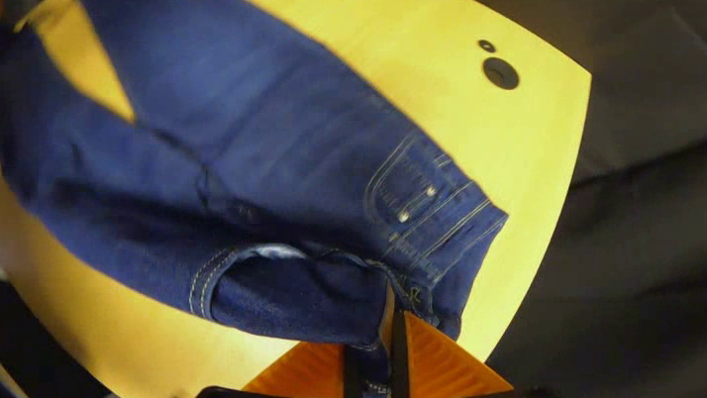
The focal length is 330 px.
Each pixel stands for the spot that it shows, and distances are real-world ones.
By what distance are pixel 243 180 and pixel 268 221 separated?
4.8 cm

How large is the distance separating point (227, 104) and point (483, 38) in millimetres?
349

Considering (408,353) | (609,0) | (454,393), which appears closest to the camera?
(454,393)

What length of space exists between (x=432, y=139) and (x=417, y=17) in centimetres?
21.3

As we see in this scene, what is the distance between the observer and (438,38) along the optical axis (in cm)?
35.4

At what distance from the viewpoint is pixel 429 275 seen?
27.1cm

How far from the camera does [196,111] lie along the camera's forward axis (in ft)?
0.937

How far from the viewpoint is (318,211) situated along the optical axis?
0.913 ft

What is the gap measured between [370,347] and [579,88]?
0.484 meters

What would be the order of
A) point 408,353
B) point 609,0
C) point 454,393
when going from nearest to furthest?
point 454,393 → point 408,353 → point 609,0

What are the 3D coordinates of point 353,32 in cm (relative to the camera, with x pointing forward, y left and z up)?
(34.1, 0.2, 23.3)

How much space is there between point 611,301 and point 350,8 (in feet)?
2.329

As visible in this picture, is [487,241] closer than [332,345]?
No

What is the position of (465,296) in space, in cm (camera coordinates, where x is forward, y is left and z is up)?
(27.4, -10.5, -10.7)

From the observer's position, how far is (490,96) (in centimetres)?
34.0

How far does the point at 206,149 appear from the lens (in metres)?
0.279

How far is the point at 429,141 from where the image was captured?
1.021ft

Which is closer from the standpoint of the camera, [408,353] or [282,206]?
[408,353]

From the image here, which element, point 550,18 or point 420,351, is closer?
point 420,351

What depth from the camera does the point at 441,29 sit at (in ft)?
1.171

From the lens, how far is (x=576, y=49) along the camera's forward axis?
314 millimetres

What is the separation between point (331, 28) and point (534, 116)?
28.7cm

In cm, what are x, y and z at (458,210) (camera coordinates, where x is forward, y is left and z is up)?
(29.3, -10.1, -1.4)
